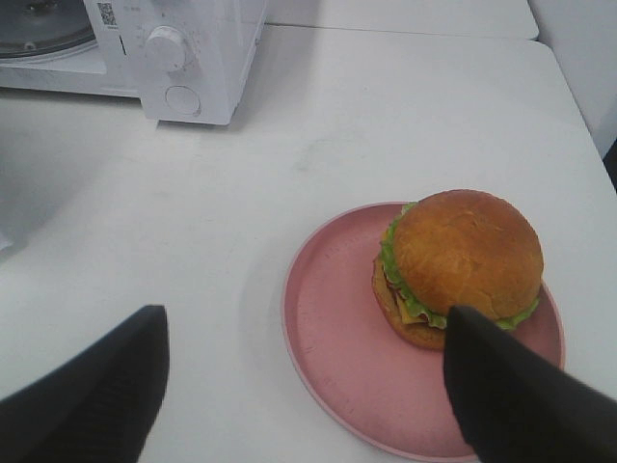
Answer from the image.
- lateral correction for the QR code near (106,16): Left
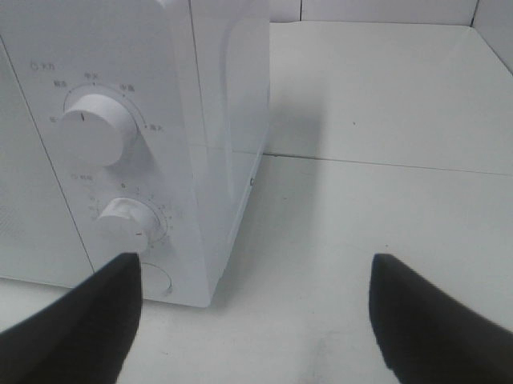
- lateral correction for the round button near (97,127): Left
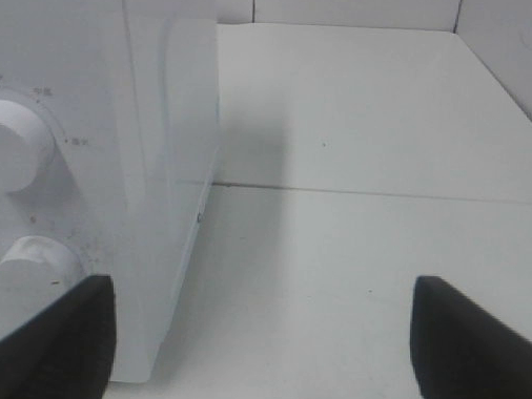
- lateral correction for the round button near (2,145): Left
